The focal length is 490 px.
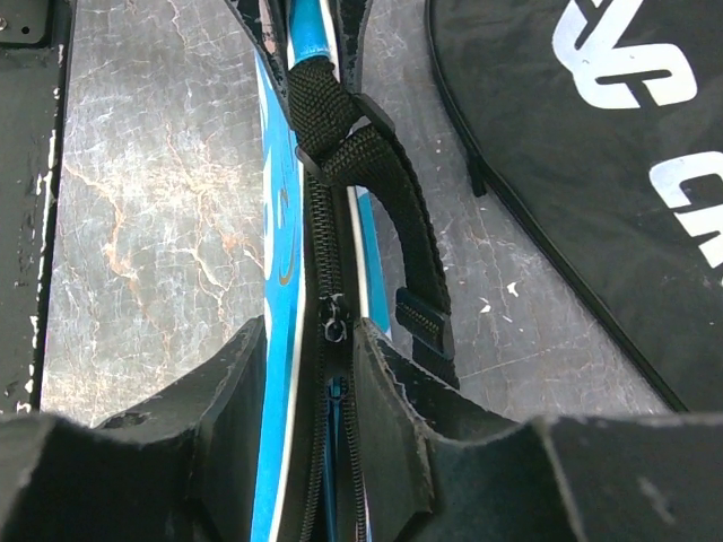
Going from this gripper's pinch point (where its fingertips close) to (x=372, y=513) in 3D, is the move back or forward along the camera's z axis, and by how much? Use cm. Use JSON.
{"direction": "back", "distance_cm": 4.0}

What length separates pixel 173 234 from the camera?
0.36 meters

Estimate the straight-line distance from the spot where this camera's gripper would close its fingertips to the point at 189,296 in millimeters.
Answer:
237

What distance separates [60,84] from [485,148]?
329 millimetres

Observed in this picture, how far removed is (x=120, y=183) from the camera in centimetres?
35.8

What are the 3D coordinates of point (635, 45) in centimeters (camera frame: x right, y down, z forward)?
(18.6, -15.4, 35.2)

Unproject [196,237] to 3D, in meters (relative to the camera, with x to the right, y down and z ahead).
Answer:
(-0.126, -0.025, 0.360)

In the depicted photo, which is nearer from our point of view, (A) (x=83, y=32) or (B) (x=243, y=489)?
(B) (x=243, y=489)

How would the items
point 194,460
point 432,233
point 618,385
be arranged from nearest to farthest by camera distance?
point 194,460 → point 432,233 → point 618,385

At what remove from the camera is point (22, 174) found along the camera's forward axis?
352 millimetres

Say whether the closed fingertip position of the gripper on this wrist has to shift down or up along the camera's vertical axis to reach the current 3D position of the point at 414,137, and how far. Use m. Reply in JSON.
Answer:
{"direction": "up", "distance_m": 0.119}

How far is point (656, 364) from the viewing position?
1.211ft

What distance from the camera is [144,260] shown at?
1.166 feet

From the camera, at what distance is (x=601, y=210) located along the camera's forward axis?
358mm

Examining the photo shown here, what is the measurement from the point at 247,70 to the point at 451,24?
156 millimetres

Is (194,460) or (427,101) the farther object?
(427,101)

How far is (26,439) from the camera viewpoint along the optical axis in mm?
31

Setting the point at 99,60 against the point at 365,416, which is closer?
the point at 365,416

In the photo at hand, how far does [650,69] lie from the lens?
35.2cm

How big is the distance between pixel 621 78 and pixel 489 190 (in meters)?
0.11

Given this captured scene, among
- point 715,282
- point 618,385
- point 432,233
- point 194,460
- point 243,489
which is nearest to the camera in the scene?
point 194,460

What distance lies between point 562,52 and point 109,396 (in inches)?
16.21

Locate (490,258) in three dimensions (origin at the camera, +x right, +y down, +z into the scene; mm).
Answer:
(96, -10, 376)

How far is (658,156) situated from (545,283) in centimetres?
11.3

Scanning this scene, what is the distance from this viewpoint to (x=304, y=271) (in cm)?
13.7

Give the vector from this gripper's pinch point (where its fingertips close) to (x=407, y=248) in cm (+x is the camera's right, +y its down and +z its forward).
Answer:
(2.9, -2.3, -0.9)

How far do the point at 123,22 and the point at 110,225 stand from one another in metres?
0.16
